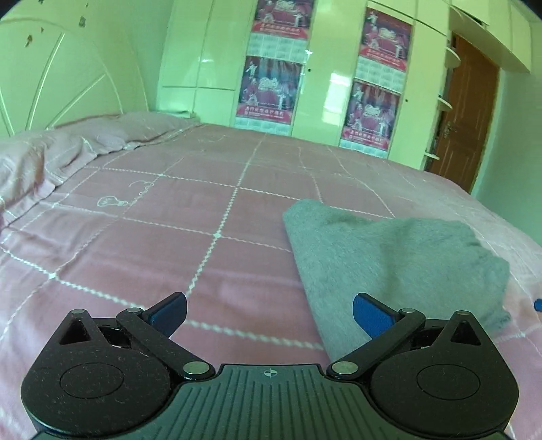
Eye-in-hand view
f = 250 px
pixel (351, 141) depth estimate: 5.4 feet
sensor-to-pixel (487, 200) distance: 6.7 feet
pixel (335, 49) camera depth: 4.3 feet
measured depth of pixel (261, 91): 4.9 feet
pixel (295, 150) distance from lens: 2.8 feet
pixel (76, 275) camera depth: 0.6 feet
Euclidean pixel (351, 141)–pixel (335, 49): 2.2 feet
